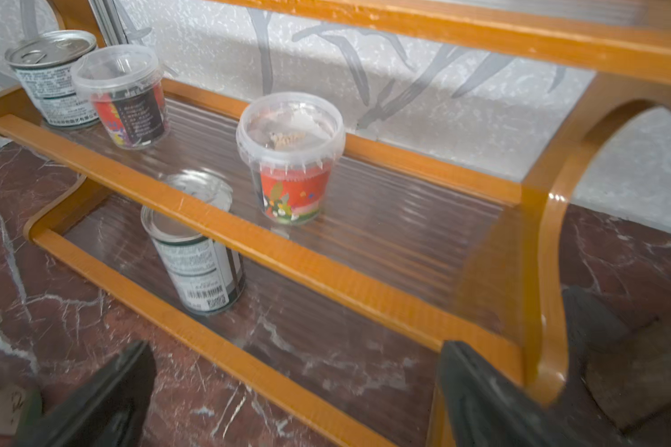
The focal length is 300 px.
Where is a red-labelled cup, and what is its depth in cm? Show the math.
Pixel: (291, 136)
Endpoints: (262, 210), (307, 93)
Size in the image = sqrt((307 - 262)^2 + (210 - 93)^2) = 125 px
True size ≈ 8.4 cm
Depth = focal length * true size / size in the image = 300 * 8.4 / 125 = 20.2 cm
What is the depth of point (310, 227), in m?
0.221
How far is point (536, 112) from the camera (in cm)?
42.9
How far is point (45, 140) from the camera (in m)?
0.283
